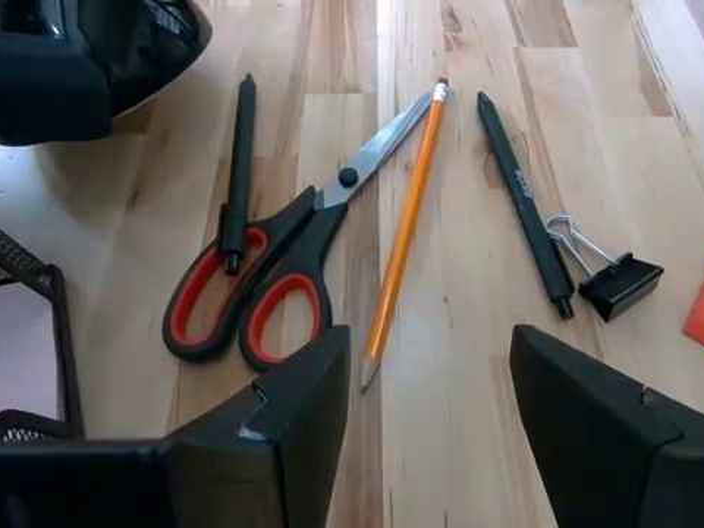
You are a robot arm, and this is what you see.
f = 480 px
Distance of the spot at pixel (187, 55) from the lens?
Answer:
About 25.2cm.
Is the spot at pixel (452, 25) less than 20cm away from where the picture was taken? Yes or no?
Answer:
no
If I'm looking through this camera, how far away is the spot at pixel (459, 420)?
Answer:
Roughly 19.5cm.
Where along the depth axis is the spot at pixel (43, 321), counting from the camera?
Answer:
That's 22.1cm.
How far does the camera sit from the spot at pixel (547, 166)?
Answer:
Somewhere near 25.6cm.
Range to the spot at pixel (132, 129)?
Answer:
28.9cm.
Estimate the distance that separates the spot at pixel (187, 55) and the spot at pixel (629, 65).
Answer:
Approximately 26.8cm.
Find out if the spot at pixel (629, 65) is farther than 40cm from the camera
Yes or no?
Answer:
no
